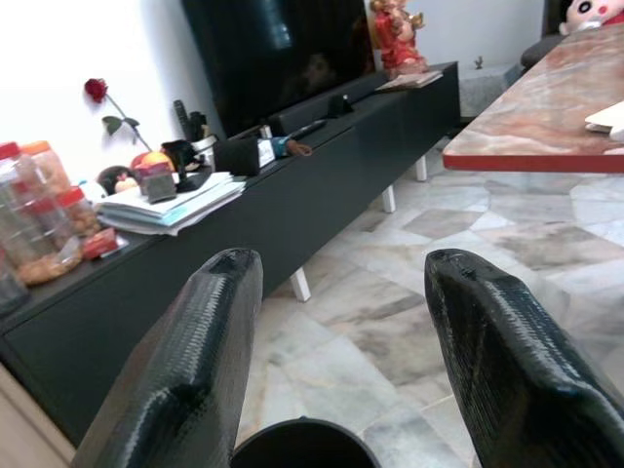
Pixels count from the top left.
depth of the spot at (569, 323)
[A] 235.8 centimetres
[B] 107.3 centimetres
[B]
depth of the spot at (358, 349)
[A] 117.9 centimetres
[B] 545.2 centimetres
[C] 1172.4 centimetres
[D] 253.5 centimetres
[A]
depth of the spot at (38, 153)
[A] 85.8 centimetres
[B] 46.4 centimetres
[A]
